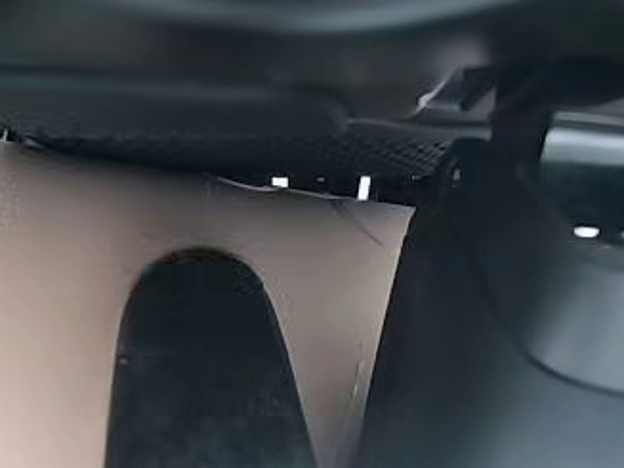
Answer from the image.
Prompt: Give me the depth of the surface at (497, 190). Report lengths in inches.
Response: 2.6

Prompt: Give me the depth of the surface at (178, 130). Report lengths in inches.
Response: 2.8

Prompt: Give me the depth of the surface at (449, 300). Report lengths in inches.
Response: 2.7

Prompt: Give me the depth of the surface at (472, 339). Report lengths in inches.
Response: 2.6

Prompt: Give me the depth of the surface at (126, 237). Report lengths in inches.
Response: 3.8

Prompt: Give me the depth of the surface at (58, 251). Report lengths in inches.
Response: 3.6

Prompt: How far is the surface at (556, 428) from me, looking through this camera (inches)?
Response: 2.4

